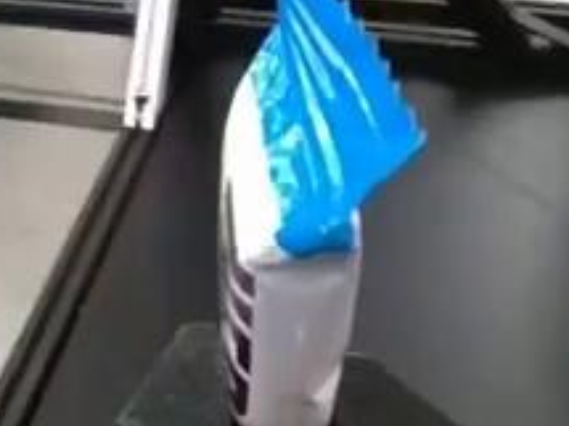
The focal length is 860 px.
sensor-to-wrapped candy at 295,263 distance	71 millimeters.
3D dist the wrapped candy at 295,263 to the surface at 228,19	574 millimeters.
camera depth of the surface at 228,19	625 millimeters.
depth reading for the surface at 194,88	592 millimeters.
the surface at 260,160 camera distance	75 millimeters.
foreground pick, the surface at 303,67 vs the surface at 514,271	The surface at 303,67.
